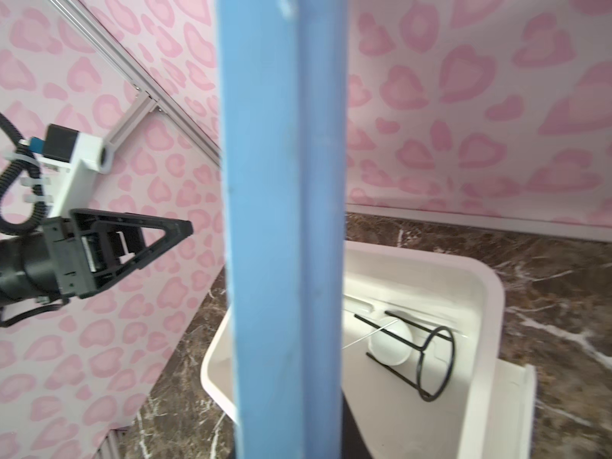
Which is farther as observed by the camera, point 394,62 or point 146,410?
point 146,410

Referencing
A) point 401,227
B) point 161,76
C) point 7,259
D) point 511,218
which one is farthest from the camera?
point 161,76

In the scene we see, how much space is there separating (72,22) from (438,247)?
0.816 m

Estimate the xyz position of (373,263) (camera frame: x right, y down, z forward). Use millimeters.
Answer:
(86, 41, 331)

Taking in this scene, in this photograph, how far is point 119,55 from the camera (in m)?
0.549

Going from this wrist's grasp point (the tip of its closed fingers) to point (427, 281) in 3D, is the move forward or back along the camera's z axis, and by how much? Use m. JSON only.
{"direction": "forward", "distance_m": 0.209}

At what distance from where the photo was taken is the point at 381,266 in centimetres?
32.6

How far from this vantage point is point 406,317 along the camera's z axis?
0.417m

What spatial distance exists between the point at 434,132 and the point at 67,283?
448mm

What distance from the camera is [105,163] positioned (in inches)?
10.33

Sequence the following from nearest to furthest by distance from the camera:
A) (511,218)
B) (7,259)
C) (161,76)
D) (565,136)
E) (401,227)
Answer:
(7,259)
(565,136)
(511,218)
(401,227)
(161,76)

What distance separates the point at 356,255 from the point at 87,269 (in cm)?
27.6

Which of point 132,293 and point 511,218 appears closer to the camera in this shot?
point 511,218

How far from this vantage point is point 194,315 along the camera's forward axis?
0.715 meters

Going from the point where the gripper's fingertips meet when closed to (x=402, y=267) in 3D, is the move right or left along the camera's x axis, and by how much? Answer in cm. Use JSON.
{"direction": "right", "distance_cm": 11.6}

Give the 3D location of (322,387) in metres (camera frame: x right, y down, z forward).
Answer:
(0.003, 0.031, 0.053)

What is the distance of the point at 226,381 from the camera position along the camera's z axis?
1.164 feet

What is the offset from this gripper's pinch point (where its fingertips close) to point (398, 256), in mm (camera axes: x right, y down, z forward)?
(108, -23, 199)

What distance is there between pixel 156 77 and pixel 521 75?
68.3cm

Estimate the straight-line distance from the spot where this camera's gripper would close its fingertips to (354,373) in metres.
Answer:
0.373

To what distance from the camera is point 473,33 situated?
0.866 ft

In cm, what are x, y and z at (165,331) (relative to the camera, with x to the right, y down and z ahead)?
(-40.9, 27.7, 73.2)

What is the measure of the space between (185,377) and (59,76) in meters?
0.669

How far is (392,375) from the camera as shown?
0.388 meters

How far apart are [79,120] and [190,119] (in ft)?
0.760

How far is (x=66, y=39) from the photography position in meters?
0.505

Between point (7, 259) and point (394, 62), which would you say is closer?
point (7, 259)
